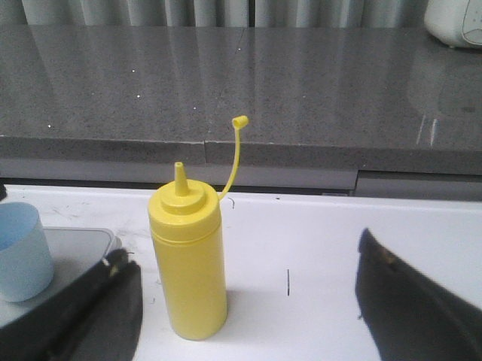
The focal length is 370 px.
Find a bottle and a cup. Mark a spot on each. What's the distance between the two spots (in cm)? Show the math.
Bottle: pixel (184, 210), depth: about 29.5 cm
Cup: pixel (25, 259), depth: about 34.6 cm
Offset in the image plane: about 16.2 cm
Depth offset = 34.6 - 29.5 = 5.1 cm
Distance = sqrt(offset in the image plane^2 + depth offset^2) = sqrt(16.2^2 + 5.1^2) = 17.0 cm
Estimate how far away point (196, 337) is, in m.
0.379
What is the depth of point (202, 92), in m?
0.669
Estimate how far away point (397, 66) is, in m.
0.758
